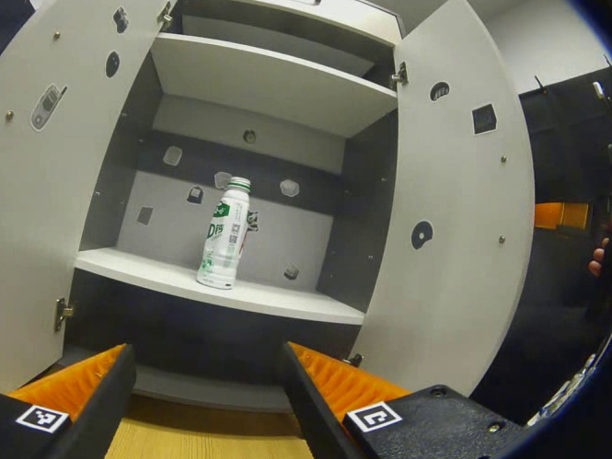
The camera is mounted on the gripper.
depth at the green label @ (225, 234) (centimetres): 45.0
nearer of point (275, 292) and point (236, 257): point (236, 257)
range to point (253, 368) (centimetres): 55.6
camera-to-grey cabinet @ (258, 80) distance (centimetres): 51.1
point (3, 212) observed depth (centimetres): 14.5
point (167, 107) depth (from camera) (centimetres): 59.7
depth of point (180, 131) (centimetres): 61.4
